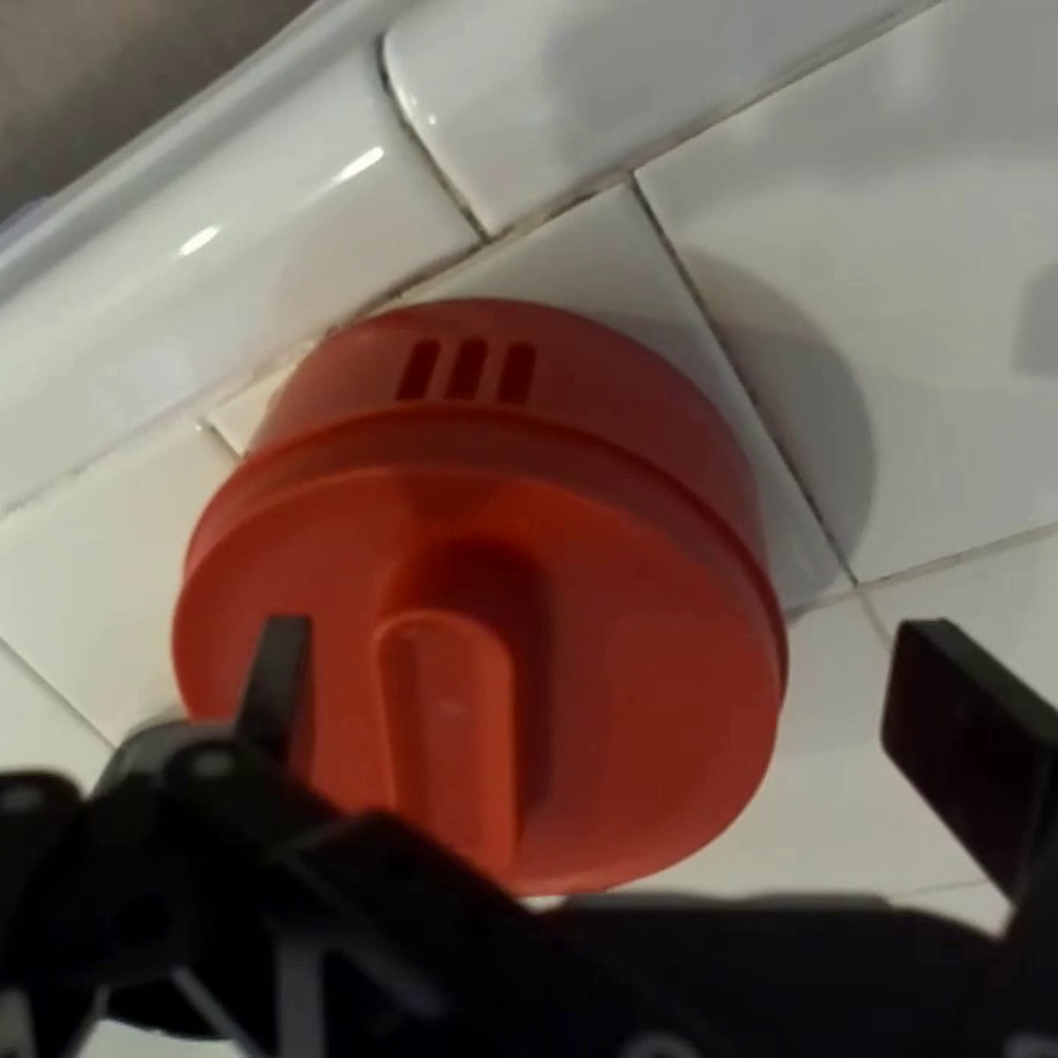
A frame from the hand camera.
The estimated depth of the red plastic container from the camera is 18.7 cm.
